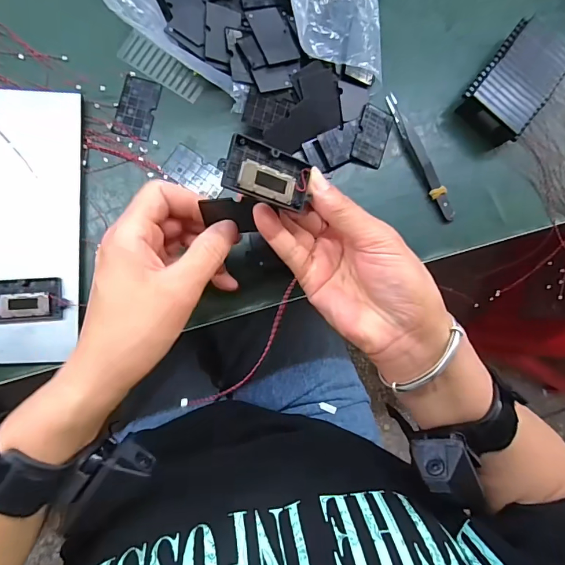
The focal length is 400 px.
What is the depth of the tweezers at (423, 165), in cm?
34.6
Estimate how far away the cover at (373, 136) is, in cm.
34.3
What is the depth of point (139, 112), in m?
0.32
